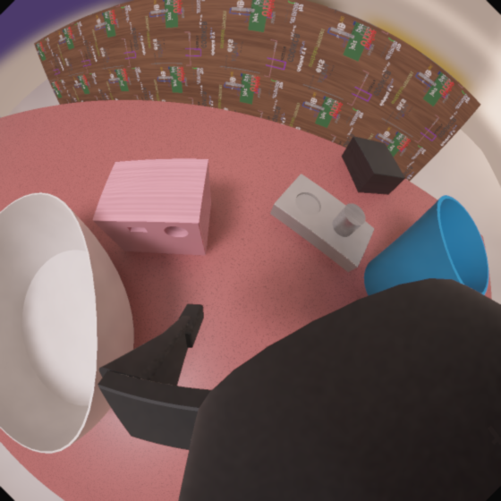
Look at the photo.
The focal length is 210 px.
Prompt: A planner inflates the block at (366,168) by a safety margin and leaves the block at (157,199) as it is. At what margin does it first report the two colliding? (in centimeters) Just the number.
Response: 17.7

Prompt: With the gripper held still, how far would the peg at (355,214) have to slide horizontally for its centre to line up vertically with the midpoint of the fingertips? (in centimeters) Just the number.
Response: 11.1

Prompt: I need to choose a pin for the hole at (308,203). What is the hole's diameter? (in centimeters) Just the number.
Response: 2.7

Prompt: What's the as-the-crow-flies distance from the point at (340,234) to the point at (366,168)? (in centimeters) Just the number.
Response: 9.9

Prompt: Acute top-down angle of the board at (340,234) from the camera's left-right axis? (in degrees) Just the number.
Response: 37

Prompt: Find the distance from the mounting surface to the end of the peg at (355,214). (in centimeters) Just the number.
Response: 2.4

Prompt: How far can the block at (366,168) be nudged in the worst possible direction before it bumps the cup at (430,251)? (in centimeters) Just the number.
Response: 8.1

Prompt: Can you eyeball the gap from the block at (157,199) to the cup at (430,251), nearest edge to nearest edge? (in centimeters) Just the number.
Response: 15.0

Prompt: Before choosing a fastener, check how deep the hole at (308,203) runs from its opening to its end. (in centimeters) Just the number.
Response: 0.4

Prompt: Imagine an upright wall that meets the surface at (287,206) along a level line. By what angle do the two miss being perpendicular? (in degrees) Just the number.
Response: 1

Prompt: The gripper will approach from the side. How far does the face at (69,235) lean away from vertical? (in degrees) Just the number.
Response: 16

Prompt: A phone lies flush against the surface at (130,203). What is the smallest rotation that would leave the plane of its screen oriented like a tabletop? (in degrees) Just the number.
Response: 0

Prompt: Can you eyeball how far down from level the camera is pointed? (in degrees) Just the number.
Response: 68

